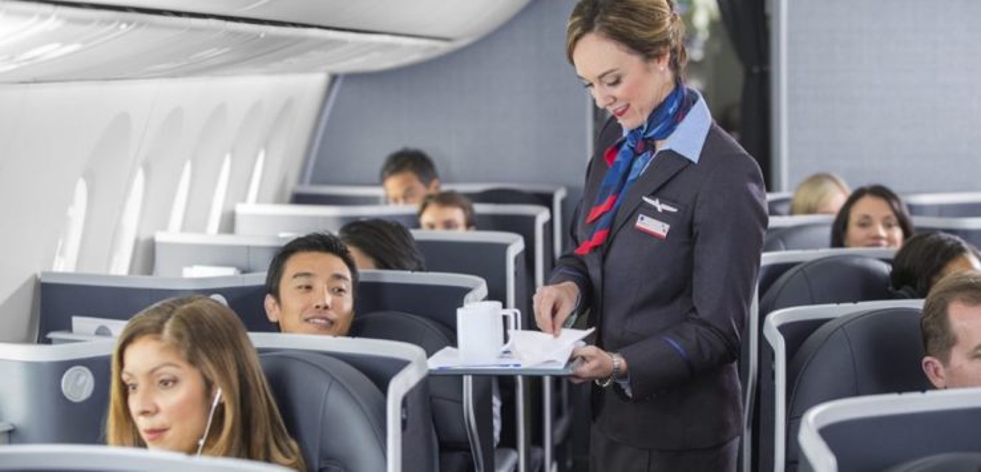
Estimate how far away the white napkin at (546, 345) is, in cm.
329.5
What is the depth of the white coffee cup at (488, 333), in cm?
341.6
